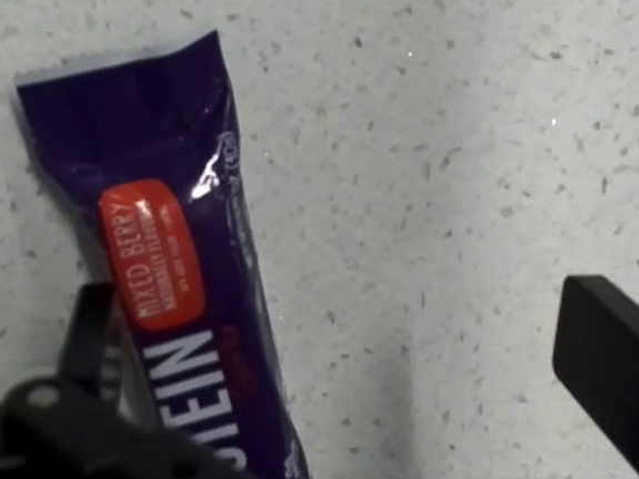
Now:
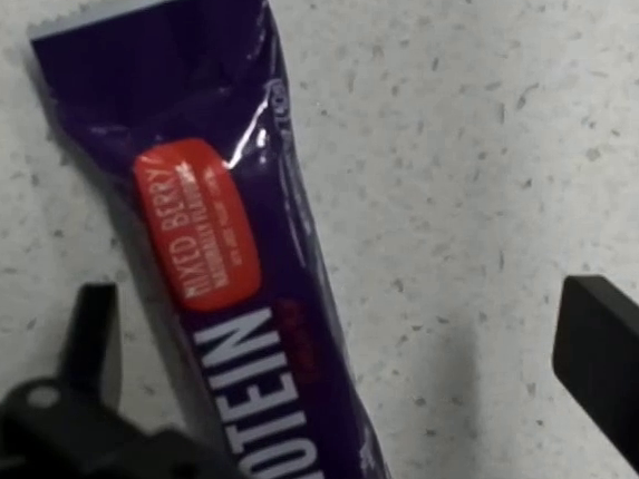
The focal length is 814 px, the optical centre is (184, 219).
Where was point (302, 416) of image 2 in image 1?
[235, 427]
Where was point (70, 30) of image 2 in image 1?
[52, 81]
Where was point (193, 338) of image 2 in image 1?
[143, 353]
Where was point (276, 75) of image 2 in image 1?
[228, 128]
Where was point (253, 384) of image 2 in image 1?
[193, 397]
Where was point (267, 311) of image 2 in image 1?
[209, 333]
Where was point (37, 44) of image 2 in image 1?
[22, 90]
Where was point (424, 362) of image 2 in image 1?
[350, 387]
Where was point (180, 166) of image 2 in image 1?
[139, 202]
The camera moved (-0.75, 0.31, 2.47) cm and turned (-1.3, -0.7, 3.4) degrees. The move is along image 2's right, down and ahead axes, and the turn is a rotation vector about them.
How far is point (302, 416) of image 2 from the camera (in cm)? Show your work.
Same point in image 1: (235, 427)
Lens distortion: small
Corrected for the turn = (235, 427) rotated by (1.3, 0.7, -3.4) degrees = (256, 404)
Parallax in x = 256 − 302 = -46 px
Pixels from centre = 256 − 184 = 72 px
Depth = (focal length × move right − pixels from centre × move ahead) / parallax = (814 × (-0.75) − 72 × 2.47) / (-46) = (-610.5 − 177.84) / (-46) = -788.34 / (-46) = 17.1 cm
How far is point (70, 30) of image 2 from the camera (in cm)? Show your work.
Same point in image 1: (52, 81)
Lens distortion: small
Corrected for the turn = (52, 81) rotated by (1.3, 0.7, -3.4) degrees = (53, 70)
Parallax in y = 70 − 30 = 40 px
Pixels from centre = 70 − 219 = -149 px
Depth = (focal length × move down − pixels from centre × move ahead) / parallax = (814 × 0.31 − (-149) × 2.47) / 40 = (252.34 − (-368.03)) / 40 = 620.37 / 40 = 15.5 cm
